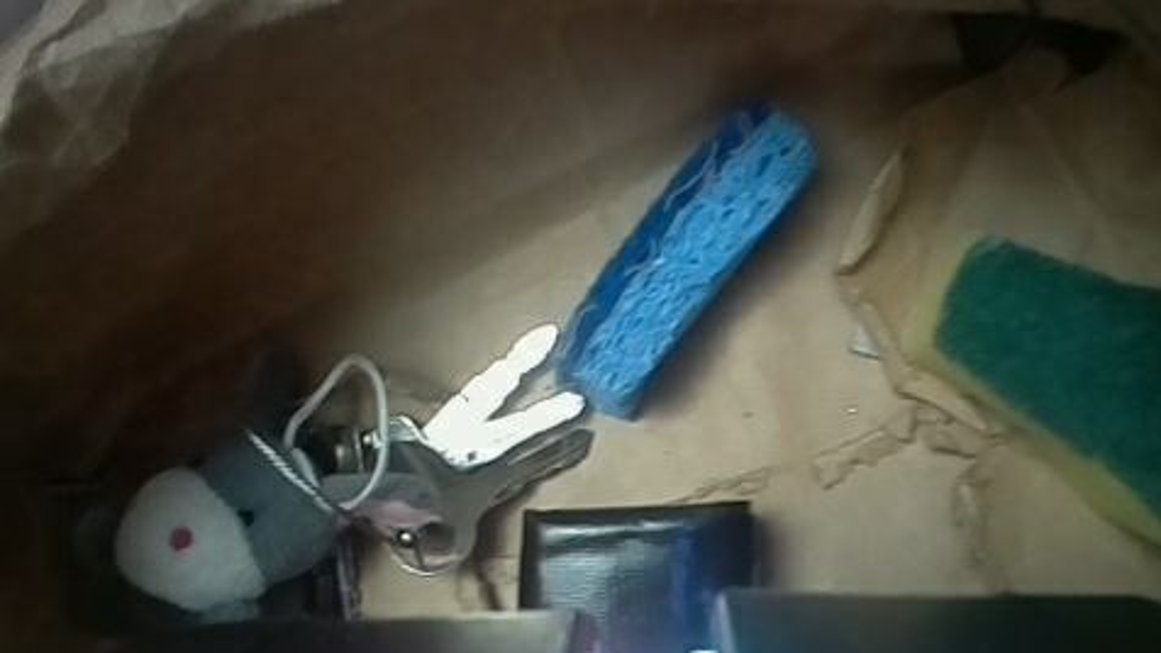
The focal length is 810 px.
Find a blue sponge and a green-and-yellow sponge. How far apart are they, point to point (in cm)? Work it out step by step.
Blue sponge: pixel (747, 174), depth ≈ 16.2 cm
Green-and-yellow sponge: pixel (1110, 369), depth ≈ 13.8 cm
Offset across the image ≈ 7.2 cm
Depth offset = 16.2 − 13.8 = 2.4 cm
Distance = √(offset across the image² + depth offset²) = √(7.2² + 2.4²) = 7.6 cm
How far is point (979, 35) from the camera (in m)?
0.17
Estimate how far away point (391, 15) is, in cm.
13.5
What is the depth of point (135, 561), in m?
0.15
